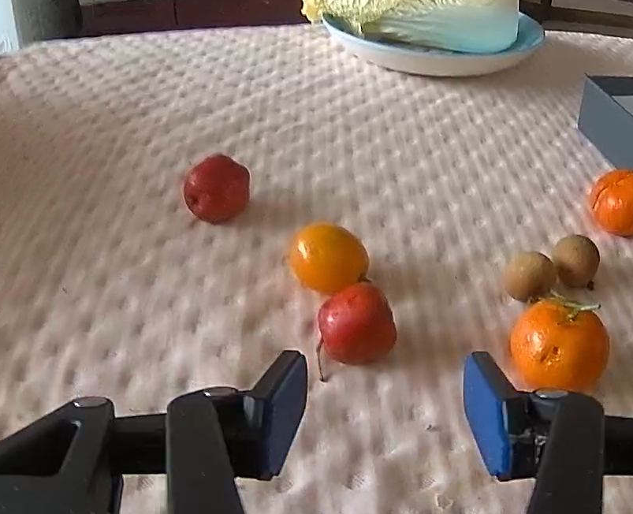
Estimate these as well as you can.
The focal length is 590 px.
Between the red fruit at (357, 323) and the bench at (72, 237), which is nearer the lens? Return JSON.
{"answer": "red fruit"}
Measure how far the red fruit at (357, 323) and the bench at (72, 237) are from each other. Report lengths in cm. Roughly is fine. Return JSON.
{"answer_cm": 17}
Of pixel (267, 40) and pixel (570, 434), which one is farther from the camera? Return JSON.
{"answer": "pixel (267, 40)"}
